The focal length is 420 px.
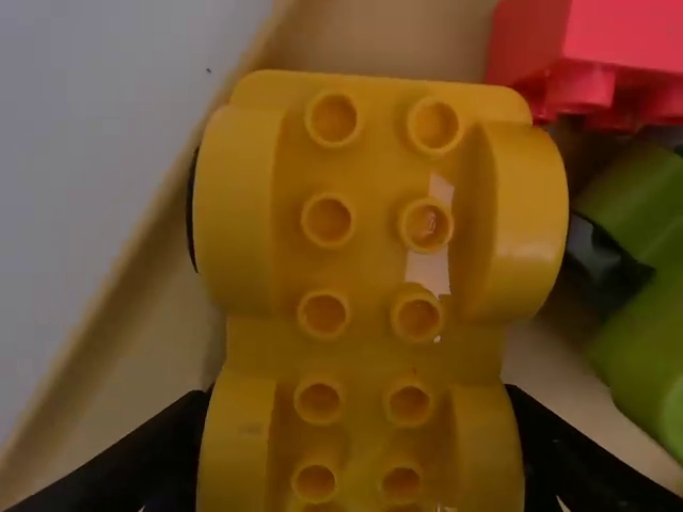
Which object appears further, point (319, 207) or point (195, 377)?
point (195, 377)

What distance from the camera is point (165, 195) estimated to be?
90 mm

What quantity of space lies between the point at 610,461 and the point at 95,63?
0.121 m

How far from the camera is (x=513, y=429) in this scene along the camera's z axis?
0.072 metres

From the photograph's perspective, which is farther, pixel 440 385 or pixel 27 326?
pixel 27 326

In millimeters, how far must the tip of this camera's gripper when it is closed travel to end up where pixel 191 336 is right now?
42

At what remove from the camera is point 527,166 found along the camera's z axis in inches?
2.49

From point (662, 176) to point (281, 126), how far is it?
0.066 meters

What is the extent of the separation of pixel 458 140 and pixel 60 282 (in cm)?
9.4

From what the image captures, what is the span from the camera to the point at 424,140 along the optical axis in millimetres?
66

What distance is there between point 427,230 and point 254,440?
0.045 metres

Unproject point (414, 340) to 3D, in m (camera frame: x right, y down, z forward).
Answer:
(0.011, 0.013, 0.070)

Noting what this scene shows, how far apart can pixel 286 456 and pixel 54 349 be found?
66 mm

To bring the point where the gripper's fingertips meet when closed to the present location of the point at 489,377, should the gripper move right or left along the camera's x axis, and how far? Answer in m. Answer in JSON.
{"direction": "right", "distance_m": 0.025}

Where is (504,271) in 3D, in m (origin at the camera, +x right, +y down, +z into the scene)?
(0.023, 0.002, 0.063)

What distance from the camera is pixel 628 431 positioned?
106 mm

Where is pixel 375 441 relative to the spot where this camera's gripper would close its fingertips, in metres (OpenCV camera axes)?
(0.004, -0.001, -0.018)

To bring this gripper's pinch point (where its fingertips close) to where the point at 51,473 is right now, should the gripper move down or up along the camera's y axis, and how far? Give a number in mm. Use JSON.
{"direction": "down", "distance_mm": 19}

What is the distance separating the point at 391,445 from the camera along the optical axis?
3.02 inches

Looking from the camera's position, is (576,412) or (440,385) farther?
(576,412)

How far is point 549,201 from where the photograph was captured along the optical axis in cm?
6.2

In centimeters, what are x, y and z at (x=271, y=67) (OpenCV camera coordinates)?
(-1.7, -4.0, 8.7)

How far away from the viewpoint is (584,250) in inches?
3.06

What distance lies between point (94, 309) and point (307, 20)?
8.0 cm

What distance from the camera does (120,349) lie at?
0.324 feet
